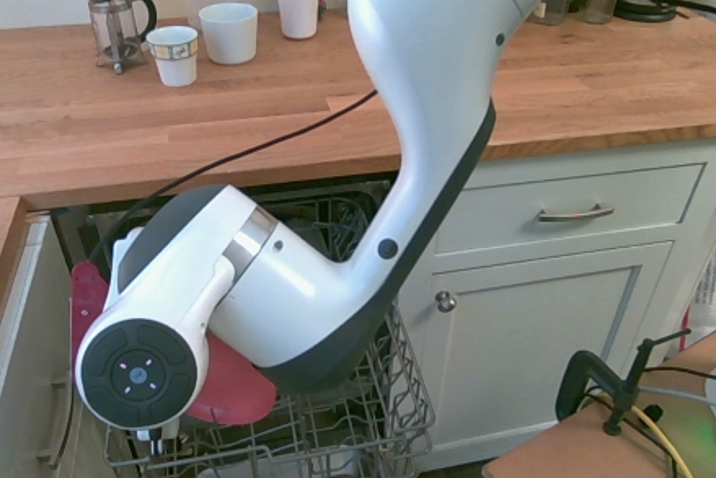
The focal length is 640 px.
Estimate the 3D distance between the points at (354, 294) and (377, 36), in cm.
17.5
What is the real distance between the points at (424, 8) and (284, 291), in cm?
20.5
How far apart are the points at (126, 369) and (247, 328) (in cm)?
8.9
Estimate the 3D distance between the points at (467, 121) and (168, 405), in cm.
25.6
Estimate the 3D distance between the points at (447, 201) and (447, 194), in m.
0.005
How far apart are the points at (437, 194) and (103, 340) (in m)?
0.23
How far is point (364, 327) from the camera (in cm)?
45.4
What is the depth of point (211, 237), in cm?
43.4
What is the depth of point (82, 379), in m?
0.40
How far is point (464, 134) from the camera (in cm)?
40.1
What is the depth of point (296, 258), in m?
0.46
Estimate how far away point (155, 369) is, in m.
0.39
